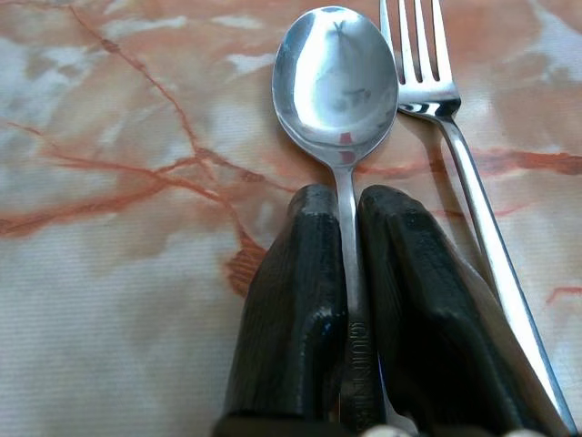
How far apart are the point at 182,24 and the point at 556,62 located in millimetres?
149

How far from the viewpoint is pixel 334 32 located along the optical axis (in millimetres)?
127

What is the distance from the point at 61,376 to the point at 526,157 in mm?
147

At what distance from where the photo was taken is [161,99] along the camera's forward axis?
14.0 centimetres

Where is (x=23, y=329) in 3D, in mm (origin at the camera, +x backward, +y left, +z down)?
(-99, 72, 31)

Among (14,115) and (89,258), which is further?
(14,115)

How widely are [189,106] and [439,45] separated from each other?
0.096m

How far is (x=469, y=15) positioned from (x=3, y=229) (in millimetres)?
182

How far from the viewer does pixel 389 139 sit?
124 mm

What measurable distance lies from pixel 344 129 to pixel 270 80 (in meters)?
0.036

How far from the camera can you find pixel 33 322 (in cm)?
10.0

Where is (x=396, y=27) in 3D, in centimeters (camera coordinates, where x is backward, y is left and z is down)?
(-13.7, -3.9, -7.0)

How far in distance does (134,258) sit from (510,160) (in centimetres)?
12.0

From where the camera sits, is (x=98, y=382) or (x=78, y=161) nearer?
(x=98, y=382)

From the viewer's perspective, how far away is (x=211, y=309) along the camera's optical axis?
100 mm

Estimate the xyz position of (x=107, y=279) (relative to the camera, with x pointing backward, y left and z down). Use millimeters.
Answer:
(-105, 52, 19)

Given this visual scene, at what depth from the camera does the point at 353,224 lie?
0.099m

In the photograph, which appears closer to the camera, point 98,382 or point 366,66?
point 98,382

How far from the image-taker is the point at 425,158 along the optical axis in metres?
0.120

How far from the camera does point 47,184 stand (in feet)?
0.399

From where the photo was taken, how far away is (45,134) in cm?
13.4
